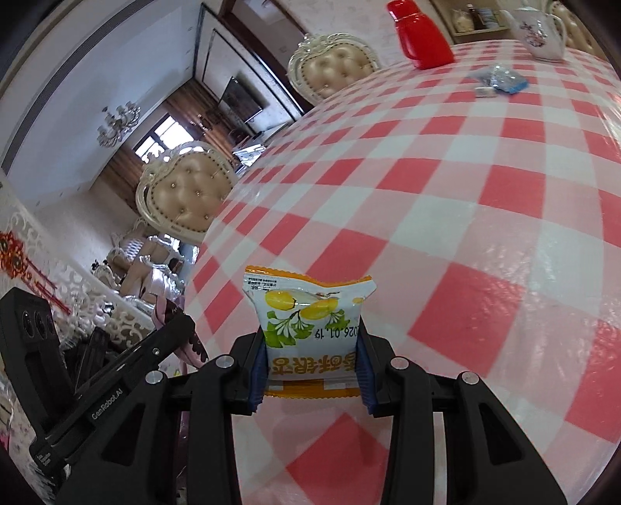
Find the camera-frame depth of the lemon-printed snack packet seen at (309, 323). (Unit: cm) About 9.6 cm
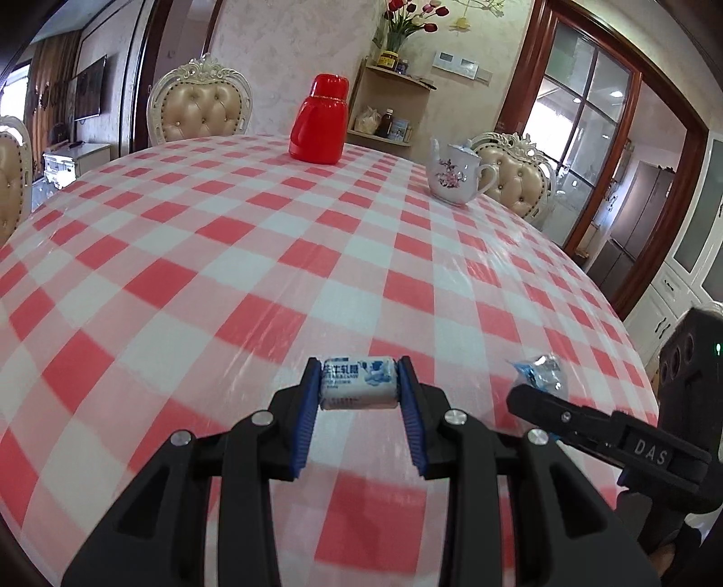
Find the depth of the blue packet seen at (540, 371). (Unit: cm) About 14.3 cm
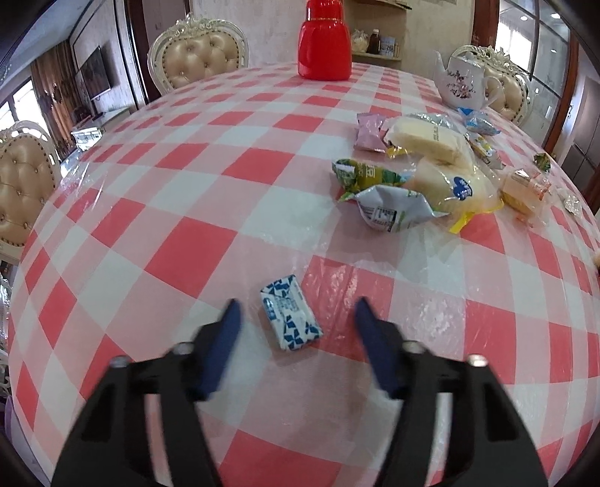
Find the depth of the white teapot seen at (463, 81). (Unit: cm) About 32.1 cm
